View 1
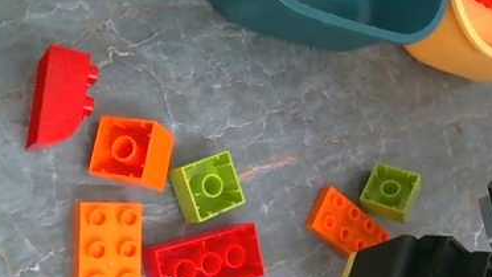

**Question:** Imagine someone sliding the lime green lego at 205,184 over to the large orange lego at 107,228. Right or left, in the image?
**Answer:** left

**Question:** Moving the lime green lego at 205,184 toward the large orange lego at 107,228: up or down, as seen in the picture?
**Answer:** down

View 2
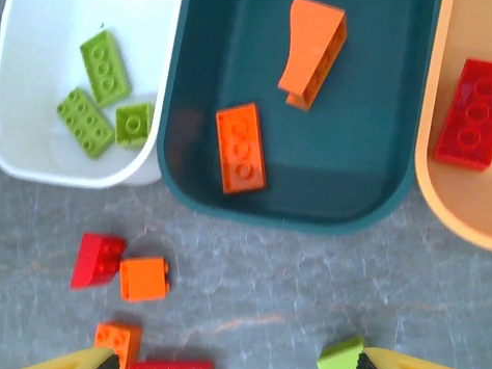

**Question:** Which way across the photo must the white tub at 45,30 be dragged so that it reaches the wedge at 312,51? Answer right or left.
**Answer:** right

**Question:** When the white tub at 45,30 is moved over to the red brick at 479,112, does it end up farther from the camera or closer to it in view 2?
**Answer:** closer

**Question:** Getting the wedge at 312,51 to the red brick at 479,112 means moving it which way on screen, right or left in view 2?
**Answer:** right

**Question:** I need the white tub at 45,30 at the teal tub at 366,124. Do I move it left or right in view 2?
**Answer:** right

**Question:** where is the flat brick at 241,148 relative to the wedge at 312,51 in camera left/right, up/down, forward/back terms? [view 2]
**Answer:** left by 48 mm, then down by 61 mm, then forward by 35 mm

